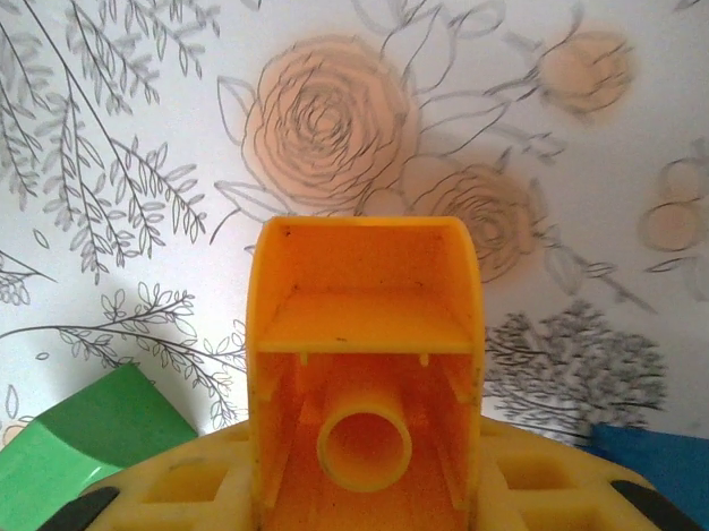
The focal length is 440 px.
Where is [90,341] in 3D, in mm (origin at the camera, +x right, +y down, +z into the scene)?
(-74, 21, 123)

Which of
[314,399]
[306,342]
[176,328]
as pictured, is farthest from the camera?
[176,328]

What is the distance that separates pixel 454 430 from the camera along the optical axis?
0.230ft

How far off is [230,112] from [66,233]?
57 millimetres

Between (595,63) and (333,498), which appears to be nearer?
(333,498)

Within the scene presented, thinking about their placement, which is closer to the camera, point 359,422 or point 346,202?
point 359,422

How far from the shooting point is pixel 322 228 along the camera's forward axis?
0.263 ft

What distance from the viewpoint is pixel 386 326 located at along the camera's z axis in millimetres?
67

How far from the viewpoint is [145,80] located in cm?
10.8

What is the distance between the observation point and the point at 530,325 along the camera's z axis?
0.105 meters

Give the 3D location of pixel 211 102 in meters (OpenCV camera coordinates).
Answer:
(-0.035, -0.039, 0.107)

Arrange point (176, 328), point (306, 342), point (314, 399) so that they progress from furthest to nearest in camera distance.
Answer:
1. point (176, 328)
2. point (314, 399)
3. point (306, 342)

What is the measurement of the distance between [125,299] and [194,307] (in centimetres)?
2.0

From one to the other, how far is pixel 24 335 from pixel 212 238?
2.58 inches

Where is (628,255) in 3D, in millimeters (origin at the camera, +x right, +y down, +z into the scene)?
(62, -2, 99)

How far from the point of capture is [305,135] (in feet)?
0.344

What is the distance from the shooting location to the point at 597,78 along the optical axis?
0.094 meters

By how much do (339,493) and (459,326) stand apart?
3.5 cm

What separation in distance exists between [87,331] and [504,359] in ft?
0.367

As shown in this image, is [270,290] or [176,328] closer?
[270,290]

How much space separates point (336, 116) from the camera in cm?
10.3

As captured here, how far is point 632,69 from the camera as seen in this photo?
0.093 meters

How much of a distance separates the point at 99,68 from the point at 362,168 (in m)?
0.071
